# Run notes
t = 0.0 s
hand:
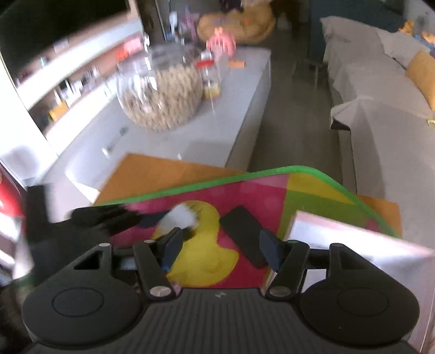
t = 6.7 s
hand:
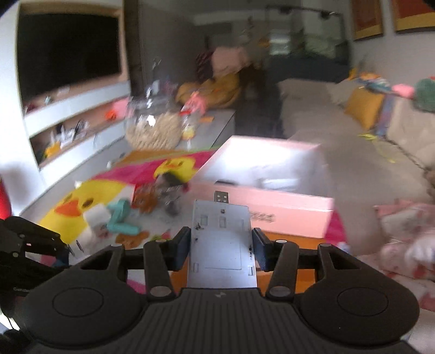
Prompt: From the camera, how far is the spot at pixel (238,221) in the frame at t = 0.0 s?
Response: Roughly 10.2 in

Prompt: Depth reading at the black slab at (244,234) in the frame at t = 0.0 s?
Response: Roughly 9.7 in

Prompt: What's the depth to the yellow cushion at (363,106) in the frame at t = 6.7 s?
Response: Roughly 39.9 in

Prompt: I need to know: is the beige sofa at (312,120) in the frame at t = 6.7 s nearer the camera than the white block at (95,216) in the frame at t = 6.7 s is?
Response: No

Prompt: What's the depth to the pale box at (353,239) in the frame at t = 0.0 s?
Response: Roughly 6.4 in

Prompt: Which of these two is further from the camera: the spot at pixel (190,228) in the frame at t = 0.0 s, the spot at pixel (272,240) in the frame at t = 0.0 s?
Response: The spot at pixel (190,228) in the frame at t = 0.0 s

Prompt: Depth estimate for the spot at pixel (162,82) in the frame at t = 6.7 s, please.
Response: Roughly 138.7 in

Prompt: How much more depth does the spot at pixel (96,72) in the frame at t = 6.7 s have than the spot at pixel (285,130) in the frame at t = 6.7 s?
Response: Roughly 15.7 in

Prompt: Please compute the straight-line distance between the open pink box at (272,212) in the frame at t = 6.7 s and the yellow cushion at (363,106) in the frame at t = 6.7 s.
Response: Roughly 50.0 in

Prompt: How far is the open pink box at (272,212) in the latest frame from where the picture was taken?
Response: Roughly 10.2 in

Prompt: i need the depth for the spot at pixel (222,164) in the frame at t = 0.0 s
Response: Roughly 19.5 in

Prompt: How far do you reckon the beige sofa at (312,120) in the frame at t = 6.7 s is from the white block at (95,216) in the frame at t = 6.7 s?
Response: Roughly 49.3 in

